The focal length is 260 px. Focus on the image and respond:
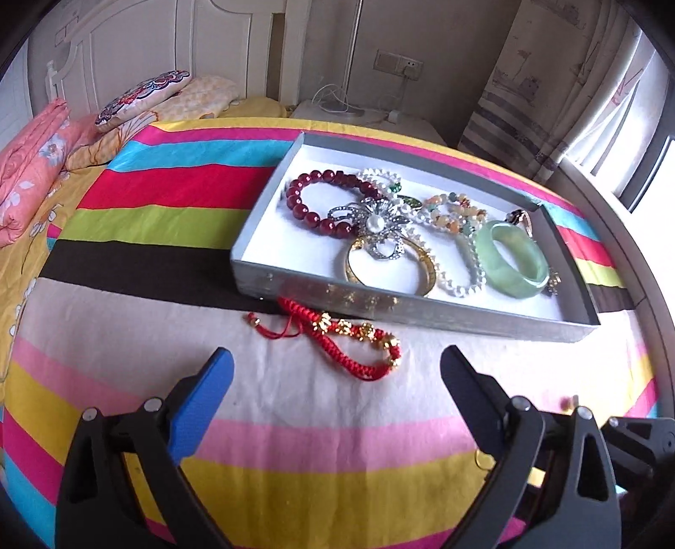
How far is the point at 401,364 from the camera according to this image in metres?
0.135

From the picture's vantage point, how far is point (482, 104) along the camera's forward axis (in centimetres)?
59.1

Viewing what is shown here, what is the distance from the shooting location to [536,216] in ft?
0.799

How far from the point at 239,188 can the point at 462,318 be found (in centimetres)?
19.9

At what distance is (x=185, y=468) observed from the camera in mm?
83

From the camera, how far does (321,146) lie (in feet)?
0.765

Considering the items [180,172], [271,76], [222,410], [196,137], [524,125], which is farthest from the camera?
[271,76]

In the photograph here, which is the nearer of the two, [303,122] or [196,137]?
[196,137]

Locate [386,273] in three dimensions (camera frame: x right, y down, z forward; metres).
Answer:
(0.032, -0.001, 0.168)

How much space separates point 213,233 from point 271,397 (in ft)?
0.400

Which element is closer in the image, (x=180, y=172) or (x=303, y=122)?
(x=180, y=172)

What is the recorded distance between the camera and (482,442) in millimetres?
65

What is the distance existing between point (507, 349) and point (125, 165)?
1.391ft

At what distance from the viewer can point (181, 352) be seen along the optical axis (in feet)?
0.390

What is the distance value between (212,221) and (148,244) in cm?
5.5

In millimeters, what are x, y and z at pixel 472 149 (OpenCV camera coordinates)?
(415, -384, 658)

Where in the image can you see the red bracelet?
(347, 338)

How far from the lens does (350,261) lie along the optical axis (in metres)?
0.169
